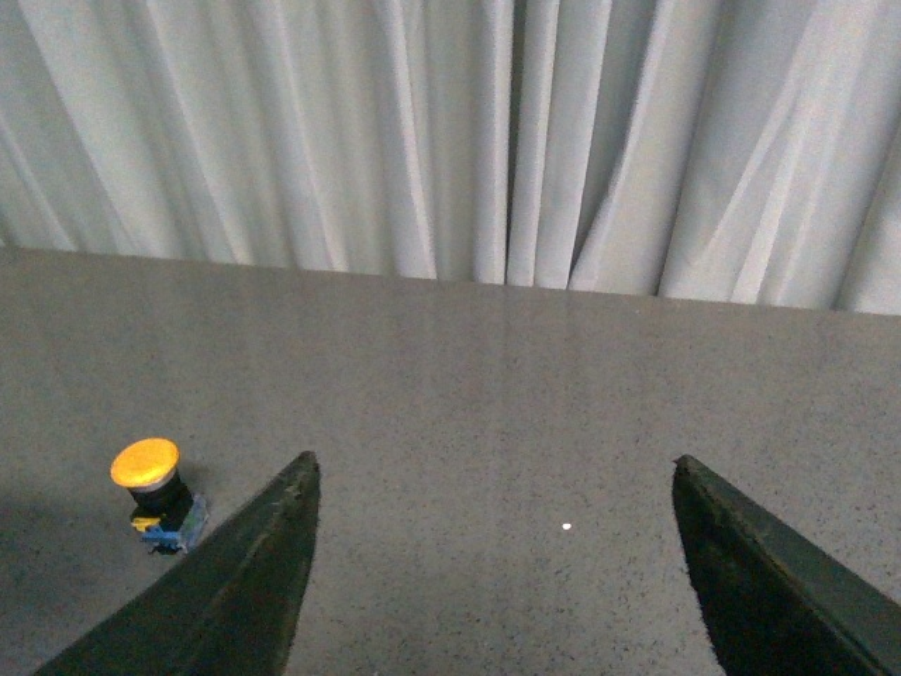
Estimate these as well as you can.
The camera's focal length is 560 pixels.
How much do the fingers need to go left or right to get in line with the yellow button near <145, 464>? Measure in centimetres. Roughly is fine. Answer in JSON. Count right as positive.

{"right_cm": -19}

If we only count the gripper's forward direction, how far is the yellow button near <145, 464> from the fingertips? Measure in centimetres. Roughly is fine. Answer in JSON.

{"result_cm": 17}

